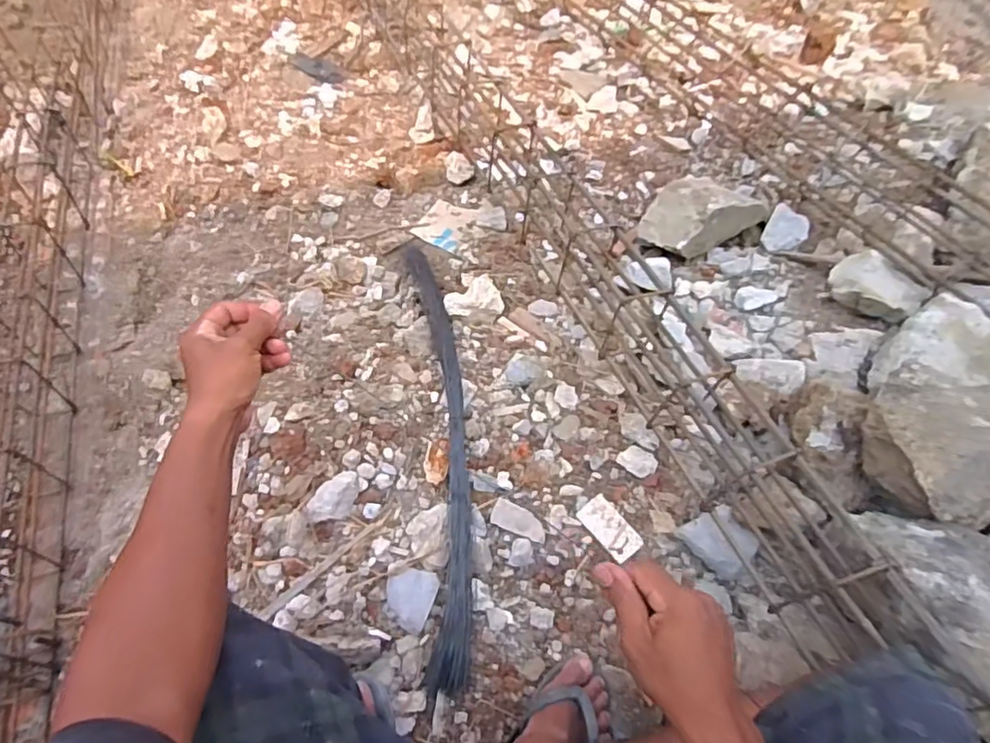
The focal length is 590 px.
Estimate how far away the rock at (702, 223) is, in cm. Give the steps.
Endpoints: (640, 218), (767, 217)
True size ≈ 25.9 cm
Apparent size = √((767 - 640)² + (218 - 217)²) = 127 px
Distance from the camera = focal length · true size / apparent size = 590 · 25.9 / 127 = 120.3 cm
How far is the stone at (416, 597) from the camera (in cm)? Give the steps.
Endpoints: (414, 568), (414, 635)
True size ≈ 9.7 cm
Apparent size = 635 - 568 = 67 px
Distance from the camera = focal length · true size / apparent size = 590 · 9.7 / 67 = 85.4 cm
